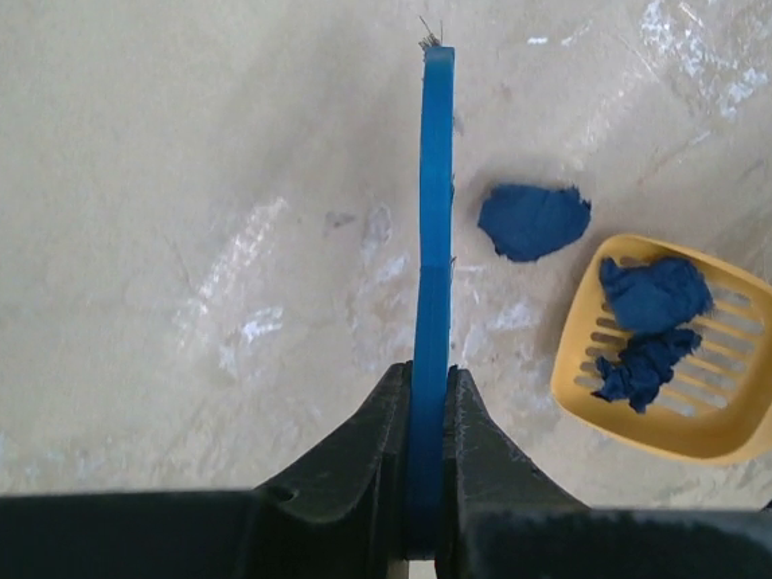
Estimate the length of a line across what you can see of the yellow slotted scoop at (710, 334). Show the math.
Real size: about 10.1 cm
Opposite edges: (667, 455), (735, 267)
Size in pixels = sqrt((735 - 667)^2 + (455 - 267)^2) = 200 px
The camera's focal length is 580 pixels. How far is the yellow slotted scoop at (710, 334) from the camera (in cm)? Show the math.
Distance from the camera = focal length * real size / size in pixels = 580 * 10.1 / 200 = 29.3 cm
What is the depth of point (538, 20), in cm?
26.3
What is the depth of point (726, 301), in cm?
30.0
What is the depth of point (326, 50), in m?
0.253
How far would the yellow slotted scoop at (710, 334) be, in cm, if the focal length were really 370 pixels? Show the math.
Distance from the camera = focal length * real size / size in pixels = 370 * 10.1 / 200 = 18.7 cm
